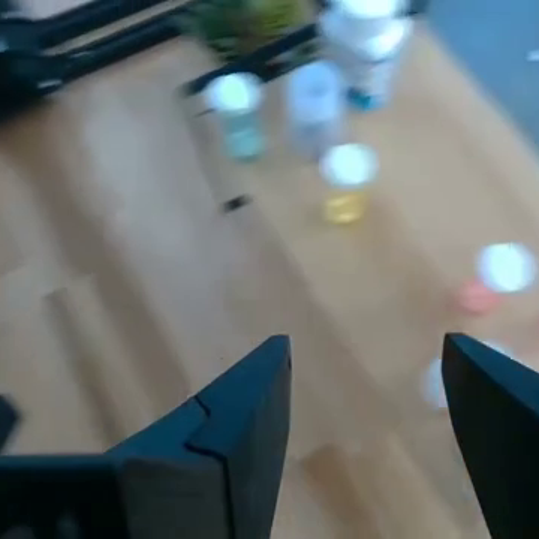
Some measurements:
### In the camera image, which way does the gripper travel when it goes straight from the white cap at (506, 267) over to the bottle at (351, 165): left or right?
Left.

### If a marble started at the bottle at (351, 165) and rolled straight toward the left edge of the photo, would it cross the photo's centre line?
Yes.

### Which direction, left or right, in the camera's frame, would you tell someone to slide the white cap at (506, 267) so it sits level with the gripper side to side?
Left.

